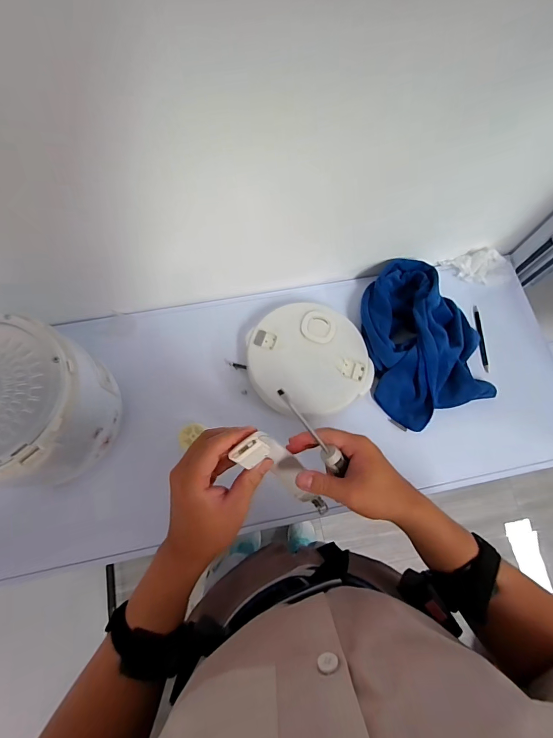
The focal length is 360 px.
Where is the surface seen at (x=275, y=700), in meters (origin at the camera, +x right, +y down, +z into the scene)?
(0.000, 0.227, 0.242)

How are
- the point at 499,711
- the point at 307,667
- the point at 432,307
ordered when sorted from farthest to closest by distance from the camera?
the point at 432,307 → the point at 307,667 → the point at 499,711

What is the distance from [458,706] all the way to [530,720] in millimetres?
40

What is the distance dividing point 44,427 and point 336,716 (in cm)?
37.8

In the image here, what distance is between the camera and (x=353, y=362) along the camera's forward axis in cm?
62.0

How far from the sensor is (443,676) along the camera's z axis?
24.2 cm

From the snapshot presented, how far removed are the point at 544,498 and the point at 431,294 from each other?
1678 mm

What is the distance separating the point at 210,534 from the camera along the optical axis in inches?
13.26

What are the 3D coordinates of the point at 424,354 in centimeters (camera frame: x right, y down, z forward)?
(24.2, -2.3, 59.5)

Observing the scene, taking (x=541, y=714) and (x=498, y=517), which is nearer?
(x=541, y=714)

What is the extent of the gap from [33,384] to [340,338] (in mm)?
449

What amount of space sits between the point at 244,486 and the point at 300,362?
298mm

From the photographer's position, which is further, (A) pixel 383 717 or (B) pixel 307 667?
(B) pixel 307 667

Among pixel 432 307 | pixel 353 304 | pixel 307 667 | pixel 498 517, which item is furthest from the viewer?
pixel 498 517

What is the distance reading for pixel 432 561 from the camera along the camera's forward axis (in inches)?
15.33

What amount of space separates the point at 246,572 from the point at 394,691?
1.251ft

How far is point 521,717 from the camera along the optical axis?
21.0cm

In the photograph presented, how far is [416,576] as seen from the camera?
39.1 centimetres

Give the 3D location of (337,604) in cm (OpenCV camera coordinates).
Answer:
(5.7, 21.9, 33.2)

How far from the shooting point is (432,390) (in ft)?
1.994

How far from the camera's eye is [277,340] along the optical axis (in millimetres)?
622

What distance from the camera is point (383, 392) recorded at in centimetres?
62.5

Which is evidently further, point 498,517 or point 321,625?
point 498,517
